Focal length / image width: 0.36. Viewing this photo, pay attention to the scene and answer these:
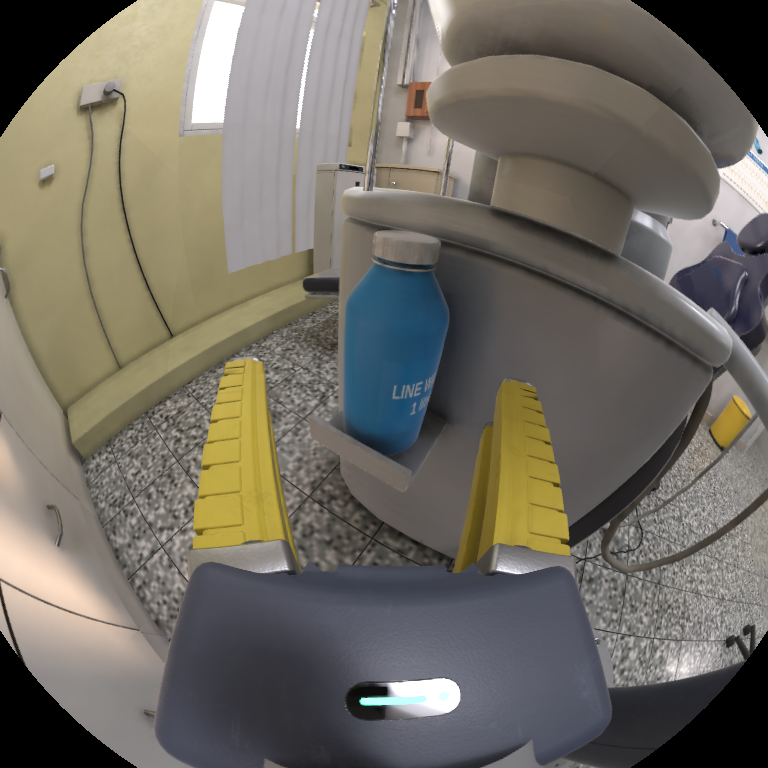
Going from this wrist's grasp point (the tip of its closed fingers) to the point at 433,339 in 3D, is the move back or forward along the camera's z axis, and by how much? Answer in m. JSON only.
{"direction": "forward", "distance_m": 0.056}

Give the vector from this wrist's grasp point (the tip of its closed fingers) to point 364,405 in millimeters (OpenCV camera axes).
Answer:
(-16, 10, 95)

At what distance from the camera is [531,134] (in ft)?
0.31

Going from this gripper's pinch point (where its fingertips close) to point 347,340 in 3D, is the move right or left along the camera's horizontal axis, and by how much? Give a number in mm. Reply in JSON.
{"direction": "left", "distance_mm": 28}

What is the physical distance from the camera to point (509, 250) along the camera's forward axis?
7.84 inches

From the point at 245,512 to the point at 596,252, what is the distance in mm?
268

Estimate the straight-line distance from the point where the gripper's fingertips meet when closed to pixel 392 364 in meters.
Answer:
0.07

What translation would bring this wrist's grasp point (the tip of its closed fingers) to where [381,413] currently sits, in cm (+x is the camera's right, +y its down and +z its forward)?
(-0.1, 1.7, 9.4)

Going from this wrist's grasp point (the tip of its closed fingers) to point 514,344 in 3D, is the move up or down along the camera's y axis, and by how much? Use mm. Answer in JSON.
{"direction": "up", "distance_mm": 47}

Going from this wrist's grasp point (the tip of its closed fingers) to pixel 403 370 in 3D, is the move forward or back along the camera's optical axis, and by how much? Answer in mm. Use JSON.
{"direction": "forward", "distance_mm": 64}

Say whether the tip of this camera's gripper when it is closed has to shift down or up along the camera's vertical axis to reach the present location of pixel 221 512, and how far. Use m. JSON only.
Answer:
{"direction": "down", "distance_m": 0.023}

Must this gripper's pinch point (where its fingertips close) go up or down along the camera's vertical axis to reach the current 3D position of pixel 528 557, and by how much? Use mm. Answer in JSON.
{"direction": "down", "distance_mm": 32}

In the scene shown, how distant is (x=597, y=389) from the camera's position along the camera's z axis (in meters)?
0.21

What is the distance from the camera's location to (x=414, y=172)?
128.3 centimetres

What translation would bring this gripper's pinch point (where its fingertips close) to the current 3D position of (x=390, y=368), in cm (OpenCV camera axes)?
(0.6, -2.1, 6.2)

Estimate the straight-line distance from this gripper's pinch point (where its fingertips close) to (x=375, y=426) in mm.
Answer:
111

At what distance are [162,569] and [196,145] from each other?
1494 millimetres

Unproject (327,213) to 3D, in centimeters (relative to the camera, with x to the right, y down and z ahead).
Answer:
(-30.8, -93.0, 128.1)

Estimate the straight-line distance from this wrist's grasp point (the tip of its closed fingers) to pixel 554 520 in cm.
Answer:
10.3

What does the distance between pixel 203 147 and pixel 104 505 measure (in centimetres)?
139.9
